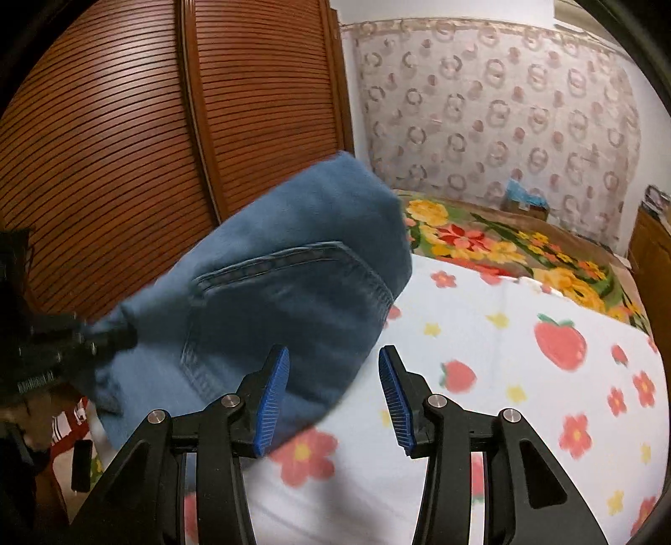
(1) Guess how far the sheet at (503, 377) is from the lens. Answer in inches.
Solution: Estimated at 7.5 in.
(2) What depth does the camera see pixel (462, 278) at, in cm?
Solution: Roughly 31.3 cm from the viewpoint.
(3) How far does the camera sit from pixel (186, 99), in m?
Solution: I'd estimate 0.487 m.
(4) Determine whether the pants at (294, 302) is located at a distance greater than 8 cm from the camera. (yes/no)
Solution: yes
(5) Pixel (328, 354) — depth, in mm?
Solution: About 177 mm from the camera.
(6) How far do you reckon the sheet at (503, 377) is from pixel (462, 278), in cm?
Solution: roughly 15.3 cm
